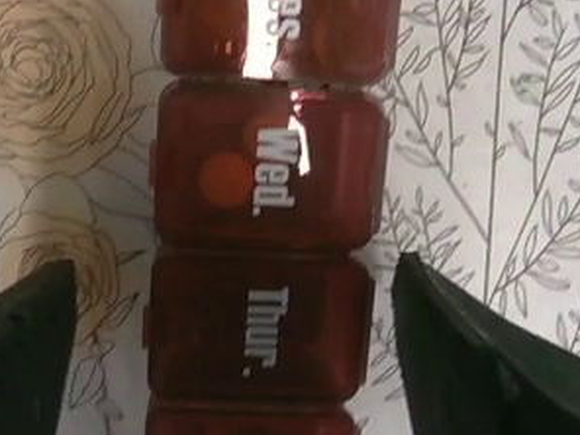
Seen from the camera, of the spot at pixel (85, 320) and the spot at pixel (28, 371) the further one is the spot at pixel (85, 320).
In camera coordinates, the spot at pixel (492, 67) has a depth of 156 mm.
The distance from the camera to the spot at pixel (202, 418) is 138 mm.
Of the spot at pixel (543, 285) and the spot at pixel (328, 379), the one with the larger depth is the spot at pixel (543, 285).
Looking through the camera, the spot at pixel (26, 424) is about 115 mm away.
